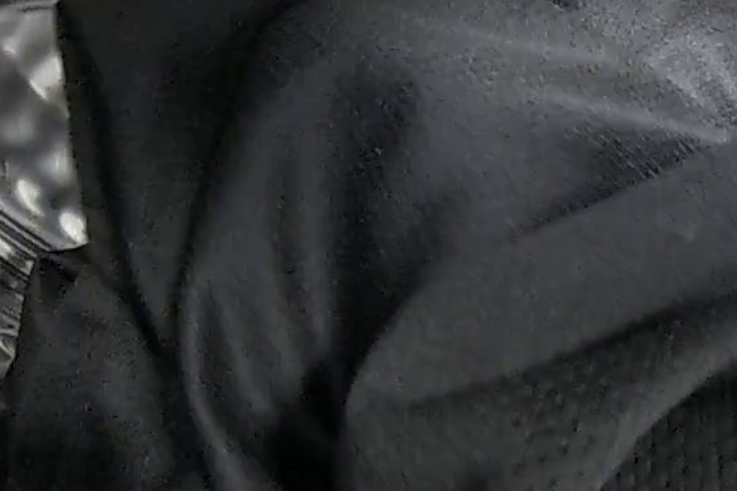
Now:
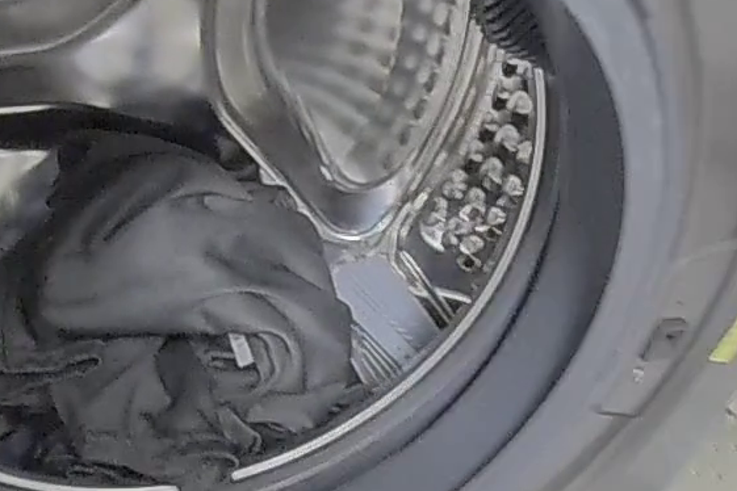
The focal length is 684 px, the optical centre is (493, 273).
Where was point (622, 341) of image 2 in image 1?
out of view
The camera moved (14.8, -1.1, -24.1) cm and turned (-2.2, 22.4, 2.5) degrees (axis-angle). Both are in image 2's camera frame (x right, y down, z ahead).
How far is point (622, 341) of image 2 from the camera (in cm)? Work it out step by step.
Same point in image 1: out of view, so can't triangulate
Depth ≈ 28.5 cm
